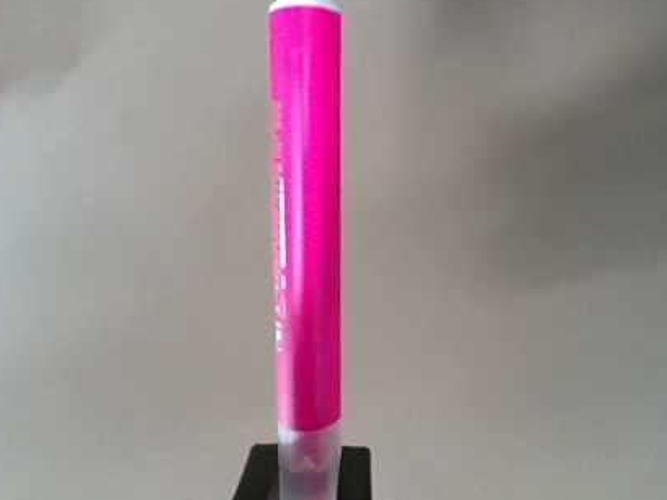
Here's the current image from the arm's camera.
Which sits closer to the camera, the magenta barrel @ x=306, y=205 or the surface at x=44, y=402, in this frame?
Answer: magenta barrel @ x=306, y=205
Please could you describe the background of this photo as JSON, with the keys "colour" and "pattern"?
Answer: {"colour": "greyish beige", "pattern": "plain, with soft shadows"}
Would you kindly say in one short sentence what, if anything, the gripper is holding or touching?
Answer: The gripper appears to be holding a bright pink, marker-like stick by its translucent end.
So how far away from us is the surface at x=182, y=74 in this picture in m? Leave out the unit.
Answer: 0.245
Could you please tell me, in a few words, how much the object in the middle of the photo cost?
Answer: Sorry, the photo can't show that.
